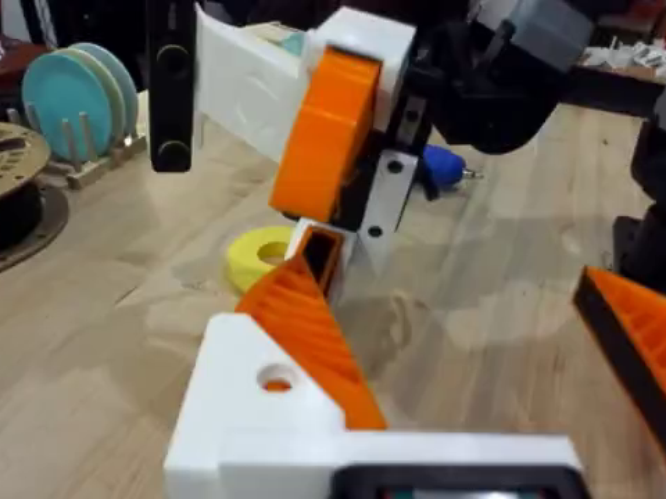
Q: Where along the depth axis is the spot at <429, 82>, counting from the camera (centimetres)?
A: 24.7
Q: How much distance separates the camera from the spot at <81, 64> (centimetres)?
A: 54.8
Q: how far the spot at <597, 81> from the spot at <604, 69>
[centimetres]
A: 14.4
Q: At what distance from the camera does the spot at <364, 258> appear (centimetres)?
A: 28.9
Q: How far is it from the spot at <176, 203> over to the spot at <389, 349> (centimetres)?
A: 29.4
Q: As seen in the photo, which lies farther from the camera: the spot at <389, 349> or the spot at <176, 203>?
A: spot at <176, 203>
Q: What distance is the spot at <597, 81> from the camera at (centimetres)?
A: 92.5
